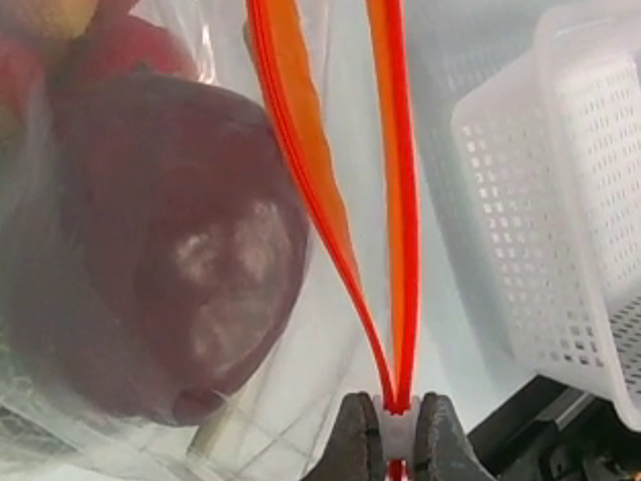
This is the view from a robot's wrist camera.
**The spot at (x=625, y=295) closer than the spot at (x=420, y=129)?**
no

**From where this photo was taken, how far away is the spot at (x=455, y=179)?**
Roughly 538 millimetres from the viewpoint.

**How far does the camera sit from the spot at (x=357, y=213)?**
477 millimetres, roughly.

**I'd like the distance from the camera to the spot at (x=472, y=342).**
It's about 530 millimetres away.

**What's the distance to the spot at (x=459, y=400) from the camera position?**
515 millimetres.

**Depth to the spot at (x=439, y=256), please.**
Somewhere near 520 millimetres.

